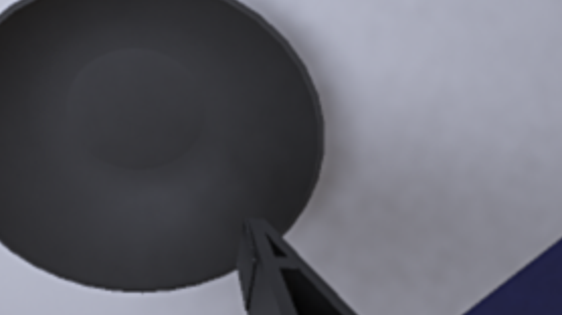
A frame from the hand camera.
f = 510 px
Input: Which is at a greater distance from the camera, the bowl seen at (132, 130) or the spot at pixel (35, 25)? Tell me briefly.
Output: The farther one is the bowl seen at (132, 130).
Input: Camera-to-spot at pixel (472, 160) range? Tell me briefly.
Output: Close to 34.5 cm.
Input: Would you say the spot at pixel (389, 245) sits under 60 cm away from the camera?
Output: Yep.
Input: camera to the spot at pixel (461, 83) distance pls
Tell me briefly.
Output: Somewhere near 31.2 cm.
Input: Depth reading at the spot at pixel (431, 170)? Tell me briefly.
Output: About 34.4 cm from the camera.
